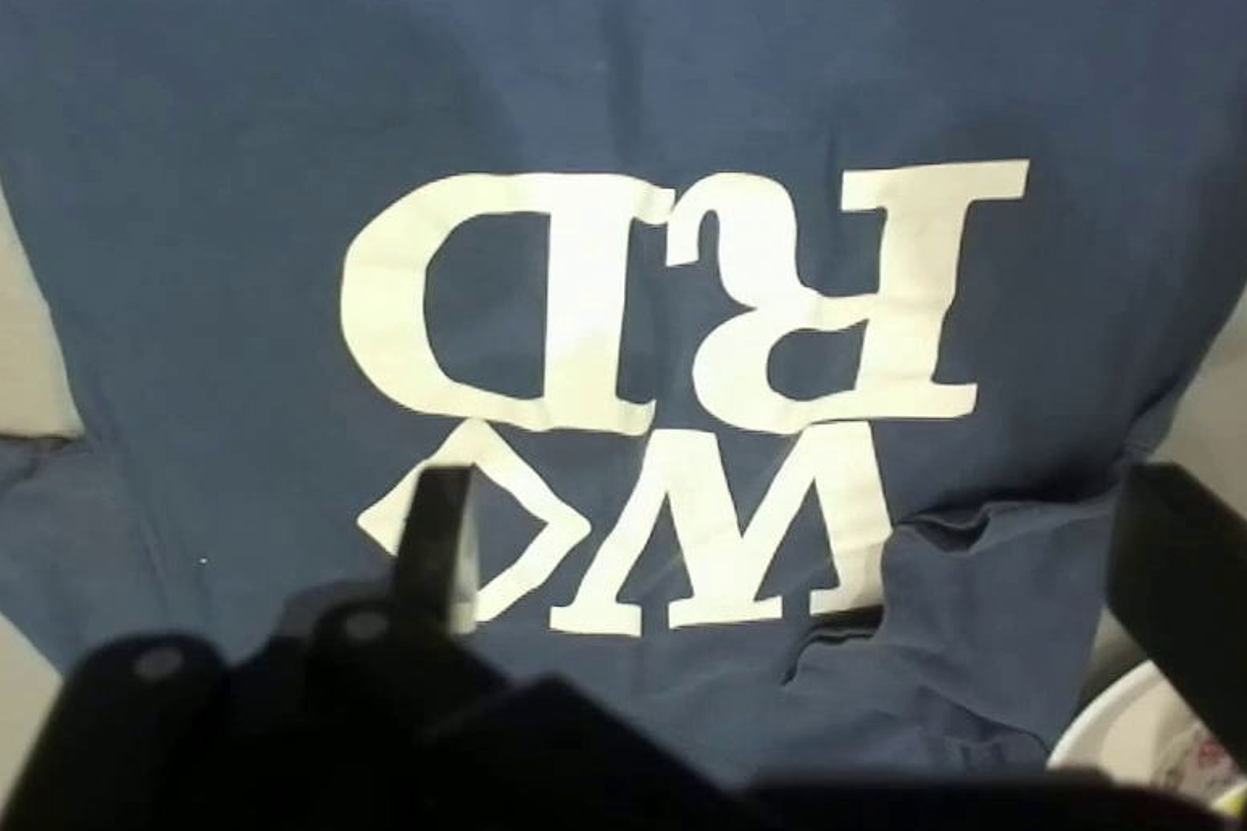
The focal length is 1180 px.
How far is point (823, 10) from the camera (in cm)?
38.1
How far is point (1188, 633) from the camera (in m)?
0.140
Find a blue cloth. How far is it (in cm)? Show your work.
Location: (642, 137)
Opposite edges: (36, 273), (1246, 273)
Size in the image = 1246 - 36 = 1210 px
Actual size ≈ 44.1 cm
Distance = focal length × actual size / size in the image = 1180 × 44.1 / 1210 = 43.0 cm
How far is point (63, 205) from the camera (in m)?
0.425
